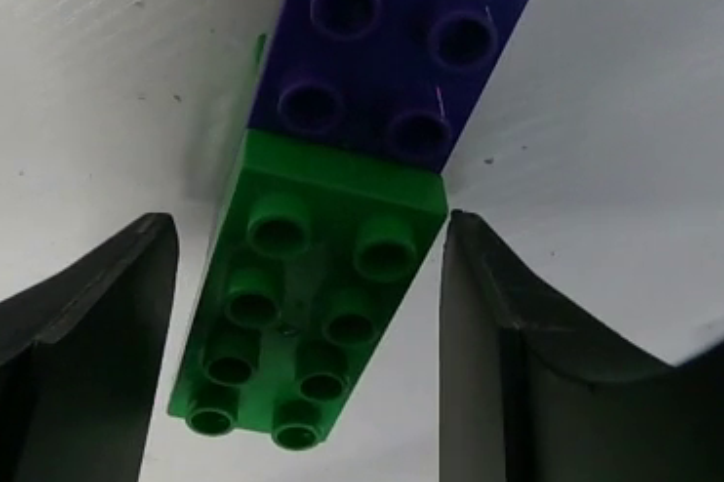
width of the small green plastic brick seen at <324, 235> in scene (centimetres) = 3
the small green plastic brick seen at <324, 235> depth value (centimetres) = 11
